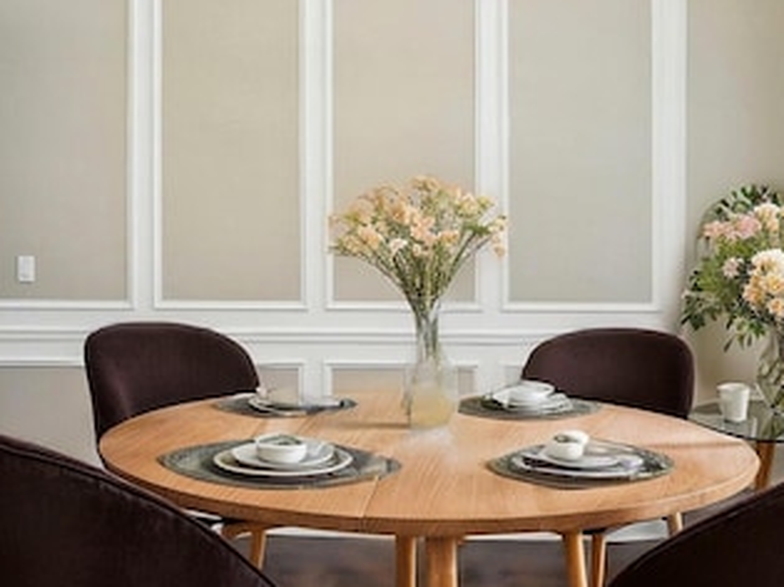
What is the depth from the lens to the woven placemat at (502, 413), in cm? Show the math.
Edges: (459, 405), (596, 411)
Actual span across the line of sight ≈ 35.5 cm
Apparent span = sqrt((596 - 459)^2 + (411 - 405)^2) = 137 px
Focal length ≈ 990 px
Depth = focal length * actual span / apparent span = 990 * 35.5 / 137 = 256.5 cm
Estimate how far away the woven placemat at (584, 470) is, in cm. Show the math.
Edges: (492, 470), (670, 460)
Actual span across the line of sight ≈ 34.2 cm
Apparent span = sqrt((670 - 492)^2 + (470 - 460)^2) = 178 px
Depth = focal length * actual span / apparent span = 990 * 34.2 / 178 = 190.2 cm
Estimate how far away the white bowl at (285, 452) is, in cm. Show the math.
Edges: (255, 449), (309, 449)
Actual span across the line of sight ≈ 10.5 cm
Apparent span = 309 - 255 = 54 px
Depth = focal length * actual span / apparent span = 990 * 10.5 / 54 = 192.5 cm
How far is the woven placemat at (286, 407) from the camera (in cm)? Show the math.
Edges: (217, 404), (355, 407)
Actual span across the line of sight ≈ 35.9 cm
Apparent span = sqrt((355 - 217)^2 + (407 - 404)^2) = 138 px
Depth = focal length * actual span / apparent span = 990 * 35.9 / 138 = 257.5 cm
